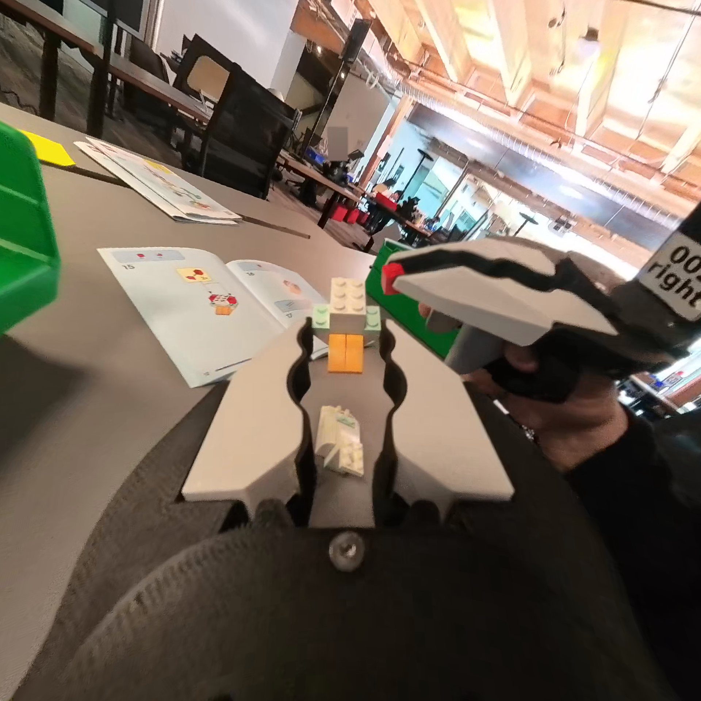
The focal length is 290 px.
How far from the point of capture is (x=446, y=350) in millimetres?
492

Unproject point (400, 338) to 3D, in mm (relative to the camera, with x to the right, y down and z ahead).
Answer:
(20, -5, 116)

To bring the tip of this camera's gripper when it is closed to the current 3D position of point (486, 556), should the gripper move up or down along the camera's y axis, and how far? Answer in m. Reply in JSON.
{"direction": "down", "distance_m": 0.050}

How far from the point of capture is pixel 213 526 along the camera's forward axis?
57mm

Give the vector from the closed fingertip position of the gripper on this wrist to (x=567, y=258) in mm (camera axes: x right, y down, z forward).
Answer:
(123, -37, 15)

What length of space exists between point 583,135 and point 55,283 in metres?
6.513

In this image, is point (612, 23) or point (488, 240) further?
point (612, 23)

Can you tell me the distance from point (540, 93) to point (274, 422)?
7.167 m

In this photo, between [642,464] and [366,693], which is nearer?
[366,693]

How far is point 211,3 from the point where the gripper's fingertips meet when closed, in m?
7.591

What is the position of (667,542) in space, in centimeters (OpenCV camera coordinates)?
(19.8, 12.0, 18.4)

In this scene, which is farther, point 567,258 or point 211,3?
point 211,3

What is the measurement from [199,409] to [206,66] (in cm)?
279.3

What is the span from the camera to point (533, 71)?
179.77 inches

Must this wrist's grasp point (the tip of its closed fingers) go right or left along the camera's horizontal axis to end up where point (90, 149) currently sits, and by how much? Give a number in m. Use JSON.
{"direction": "left", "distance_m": 0.344}

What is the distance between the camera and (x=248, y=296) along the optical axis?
30.8 cm

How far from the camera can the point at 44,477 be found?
0.126m

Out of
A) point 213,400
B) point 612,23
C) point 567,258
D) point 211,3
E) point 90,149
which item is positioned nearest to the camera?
point 213,400

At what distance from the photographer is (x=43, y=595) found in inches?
4.03

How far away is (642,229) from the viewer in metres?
4.553

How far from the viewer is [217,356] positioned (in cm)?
22.2

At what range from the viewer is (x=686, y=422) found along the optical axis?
2.597ft

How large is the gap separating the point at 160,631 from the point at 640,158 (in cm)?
688.6

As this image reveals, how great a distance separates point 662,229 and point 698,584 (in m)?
6.265

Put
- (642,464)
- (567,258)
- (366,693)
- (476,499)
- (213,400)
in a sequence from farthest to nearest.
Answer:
(642,464), (567,258), (213,400), (476,499), (366,693)

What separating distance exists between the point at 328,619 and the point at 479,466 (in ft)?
0.143

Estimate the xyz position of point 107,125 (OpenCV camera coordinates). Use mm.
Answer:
(-2389, -2210, 2892)
